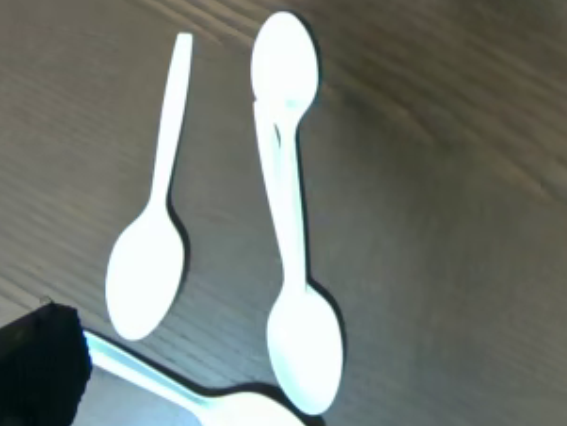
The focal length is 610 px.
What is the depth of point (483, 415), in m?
0.324
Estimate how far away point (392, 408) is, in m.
0.322
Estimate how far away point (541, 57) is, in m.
0.375
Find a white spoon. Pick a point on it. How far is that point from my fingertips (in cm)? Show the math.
Where the fingertips would meet: pixel (358, 340), depth ≈ 9.5 cm
White spoon: pixel (304, 321), depth ≈ 32.4 cm
Ahead = object depth - fingertip depth = 32.4 - 9.5 = 22.9 cm
Right of the fingertips ≈ -3.1 cm
Down from the fingertips ≈ 7.1 cm
Distance = sqrt(ahead^2 + right^2 + down^2) = sqrt(22.9^2 + (-3.1)^2 + 7.1^2) = 24.2 cm
